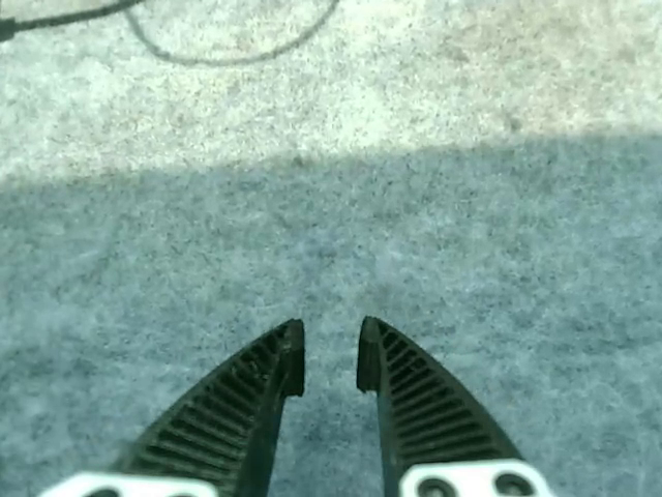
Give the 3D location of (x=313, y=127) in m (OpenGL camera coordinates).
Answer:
(-0.011, 0.043, -0.167)

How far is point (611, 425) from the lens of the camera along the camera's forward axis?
13.2 centimetres

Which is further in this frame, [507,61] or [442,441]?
[507,61]

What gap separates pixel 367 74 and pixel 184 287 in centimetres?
10.0

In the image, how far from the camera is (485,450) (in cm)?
8.4

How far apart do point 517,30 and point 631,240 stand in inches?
3.38

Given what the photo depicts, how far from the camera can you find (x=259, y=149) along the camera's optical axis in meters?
0.17

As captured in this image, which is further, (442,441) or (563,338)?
(563,338)

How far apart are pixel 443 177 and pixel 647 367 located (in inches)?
3.25

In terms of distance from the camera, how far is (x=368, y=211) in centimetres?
15.6

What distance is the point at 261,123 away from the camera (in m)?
0.17

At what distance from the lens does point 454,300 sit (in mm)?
145

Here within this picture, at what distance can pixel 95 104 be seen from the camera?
0.586 feet

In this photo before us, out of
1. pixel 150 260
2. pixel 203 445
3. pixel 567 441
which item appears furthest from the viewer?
pixel 150 260

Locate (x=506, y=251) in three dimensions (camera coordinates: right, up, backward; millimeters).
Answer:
(52, -1, -148)

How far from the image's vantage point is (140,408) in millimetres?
144

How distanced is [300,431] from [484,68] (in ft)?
0.45

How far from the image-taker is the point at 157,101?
176 millimetres

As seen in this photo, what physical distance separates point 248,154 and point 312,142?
23mm

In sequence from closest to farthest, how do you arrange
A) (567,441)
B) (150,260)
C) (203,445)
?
(203,445)
(567,441)
(150,260)

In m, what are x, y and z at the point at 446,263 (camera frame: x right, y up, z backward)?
(0.033, -0.005, -0.149)

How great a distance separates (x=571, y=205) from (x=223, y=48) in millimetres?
139

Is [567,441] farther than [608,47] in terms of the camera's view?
No
